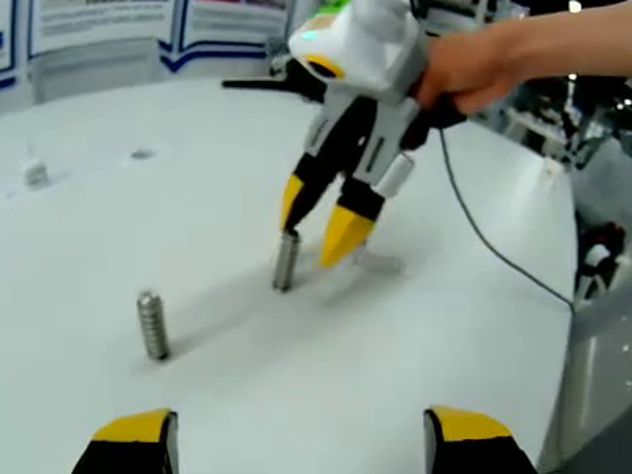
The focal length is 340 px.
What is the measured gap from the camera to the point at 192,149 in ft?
1.614

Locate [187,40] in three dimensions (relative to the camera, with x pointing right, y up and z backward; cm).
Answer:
(-84.4, 135.4, -188.4)

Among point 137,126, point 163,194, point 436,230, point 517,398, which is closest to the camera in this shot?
point 517,398

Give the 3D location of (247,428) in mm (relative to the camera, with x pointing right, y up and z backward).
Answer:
(-40, -116, -177)

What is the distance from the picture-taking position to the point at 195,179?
415 millimetres

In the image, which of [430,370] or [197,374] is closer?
[197,374]

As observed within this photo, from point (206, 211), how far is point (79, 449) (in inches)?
10.82

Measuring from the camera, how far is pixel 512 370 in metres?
0.253

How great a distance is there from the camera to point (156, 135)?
52.4 centimetres

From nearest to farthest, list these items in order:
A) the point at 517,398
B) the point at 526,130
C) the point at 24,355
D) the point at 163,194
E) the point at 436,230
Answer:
the point at 24,355
the point at 517,398
the point at 163,194
the point at 436,230
the point at 526,130

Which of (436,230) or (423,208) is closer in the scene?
(436,230)

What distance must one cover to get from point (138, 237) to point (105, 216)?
60 mm

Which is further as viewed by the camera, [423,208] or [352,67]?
[423,208]

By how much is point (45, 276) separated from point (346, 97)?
0.300m

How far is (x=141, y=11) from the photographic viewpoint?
5.000ft

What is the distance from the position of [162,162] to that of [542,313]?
0.544m

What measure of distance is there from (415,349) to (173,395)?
188 mm

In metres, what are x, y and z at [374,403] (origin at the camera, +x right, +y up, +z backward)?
(0.042, -0.114, -0.209)

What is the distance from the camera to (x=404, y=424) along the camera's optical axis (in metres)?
0.198

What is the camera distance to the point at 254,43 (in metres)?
2.272

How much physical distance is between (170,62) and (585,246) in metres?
2.446

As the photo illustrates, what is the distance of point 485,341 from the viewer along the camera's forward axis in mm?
278

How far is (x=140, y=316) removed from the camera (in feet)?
0.575
